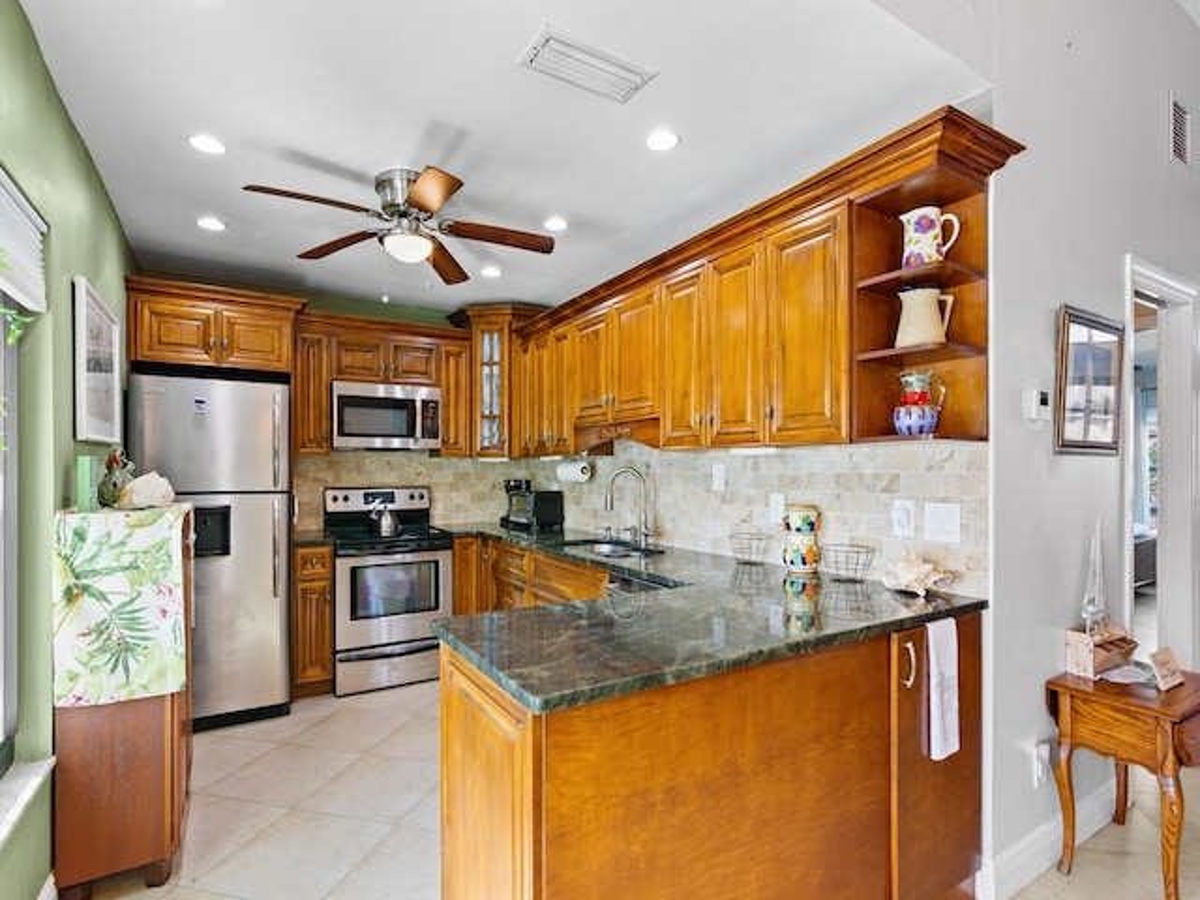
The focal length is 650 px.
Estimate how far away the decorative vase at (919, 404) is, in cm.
215.2
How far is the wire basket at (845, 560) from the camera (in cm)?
263.1
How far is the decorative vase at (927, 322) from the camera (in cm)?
212.7
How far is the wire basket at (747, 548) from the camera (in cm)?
311.5
